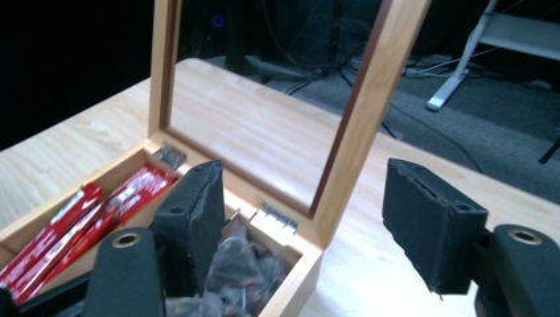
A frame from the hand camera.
From the viewpoint of this photo, pixel (525, 135) is 1.35 meters away.
From the viewpoint of this photo, pixel (558, 118) is 1.43 meters away.
From the viewpoint of this photo, pixel (77, 21) is 1.04 meters away.
From the viewpoint of this photo, pixel (436, 42) is 1.81 meters away.
From the viewpoint of this photo, pixel (473, 101) is 1.54 meters away.
From the viewpoint of this photo, pixel (134, 135) is 0.43 meters away.
